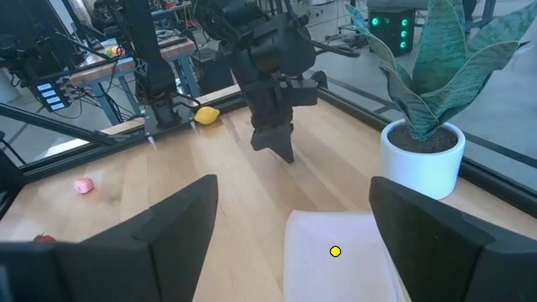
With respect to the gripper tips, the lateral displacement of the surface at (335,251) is 61 mm to the right.
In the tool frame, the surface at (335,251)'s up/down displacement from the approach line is 156 mm down.
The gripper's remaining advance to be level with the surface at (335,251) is 149 mm.
